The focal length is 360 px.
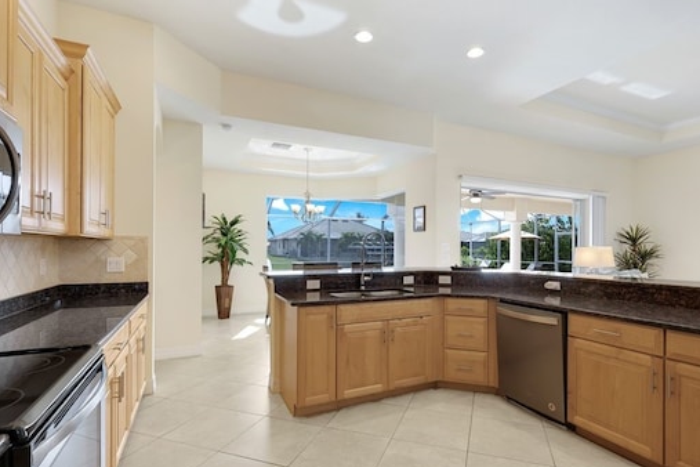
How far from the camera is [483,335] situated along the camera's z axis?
3079 mm

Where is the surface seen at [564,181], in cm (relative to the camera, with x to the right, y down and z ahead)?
(355, -85, 572)

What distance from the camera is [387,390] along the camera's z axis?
2948mm

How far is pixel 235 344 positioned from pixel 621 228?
6748mm

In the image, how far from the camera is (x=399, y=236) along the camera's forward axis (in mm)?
7535

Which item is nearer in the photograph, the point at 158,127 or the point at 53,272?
the point at 53,272

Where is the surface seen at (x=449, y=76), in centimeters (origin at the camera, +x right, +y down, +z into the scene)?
(105, -162, 372)

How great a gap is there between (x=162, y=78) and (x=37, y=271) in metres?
1.78

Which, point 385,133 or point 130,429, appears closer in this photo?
point 130,429

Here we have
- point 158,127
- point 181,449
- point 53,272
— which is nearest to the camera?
point 181,449

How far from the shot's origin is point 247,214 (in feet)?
23.8

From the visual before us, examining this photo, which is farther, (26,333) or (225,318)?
(225,318)

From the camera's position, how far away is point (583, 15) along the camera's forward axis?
2.68m

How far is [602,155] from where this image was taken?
6.10 meters

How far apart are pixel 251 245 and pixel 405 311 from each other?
487 centimetres

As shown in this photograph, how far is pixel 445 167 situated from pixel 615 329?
323 cm

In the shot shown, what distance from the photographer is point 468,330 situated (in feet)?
10.2

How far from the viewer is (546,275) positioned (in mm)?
3129

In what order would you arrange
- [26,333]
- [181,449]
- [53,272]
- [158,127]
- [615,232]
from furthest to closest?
[615,232]
[158,127]
[53,272]
[181,449]
[26,333]

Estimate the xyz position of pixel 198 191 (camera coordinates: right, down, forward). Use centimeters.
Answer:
(-175, -48, 432)

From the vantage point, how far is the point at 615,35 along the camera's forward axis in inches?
114

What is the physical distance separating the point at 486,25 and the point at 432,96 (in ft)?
4.39

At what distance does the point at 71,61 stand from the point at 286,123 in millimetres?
1965
